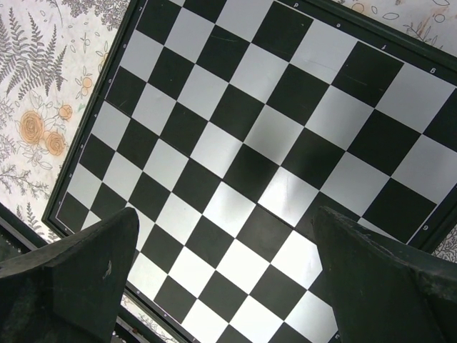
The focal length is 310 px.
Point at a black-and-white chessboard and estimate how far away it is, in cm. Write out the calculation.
Location: (275, 113)
Opposite edges: (98, 96), (418, 243)
Span in the image = sqrt((418 - 98)**2 + (243 - 96)**2) = 352 px
Physical span ~ 30.1 cm
Distance from the camera = focal length * physical span / span in the image = 310 * 30.1 / 352 = 26.5 cm
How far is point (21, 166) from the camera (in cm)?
37.6
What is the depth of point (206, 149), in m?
0.266
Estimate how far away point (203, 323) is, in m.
0.284
